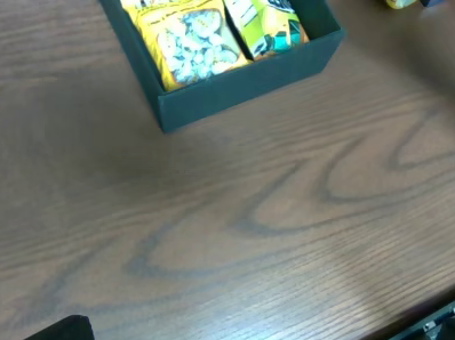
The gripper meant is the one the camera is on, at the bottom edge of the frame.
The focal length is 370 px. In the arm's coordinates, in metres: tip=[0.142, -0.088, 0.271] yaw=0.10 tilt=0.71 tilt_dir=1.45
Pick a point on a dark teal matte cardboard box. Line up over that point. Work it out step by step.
Dark teal matte cardboard box: at (183, 106)
Spot straight below the gripper: (205, 305)
Error right in the picture ≈ -0.031 m
Error up in the picture ≈ 0.187 m
Picture right, in the arm's axes = (cos(yaw), sin(yaw)) = (cos(0.10), sin(0.10)) = (0.995, 0.100)
Picture up, in the arm's axes = (-sin(yaw), cos(yaw)) = (-0.100, 0.995)
Move = error right · picture right + error up · picture up = -0.031 · (0.995, 0.100) + 0.187 · (-0.100, 0.995) = (-0.050, 0.183) m
Goal = tip + move = (0.142, -0.088) + (-0.050, 0.183) = (0.092, 0.095) m
Distance to move = √((-0.050)² + 0.183²) = 0.190 m
Lined up before moving (within 0.02 m)? 0.190 ≥ 0.02, so no
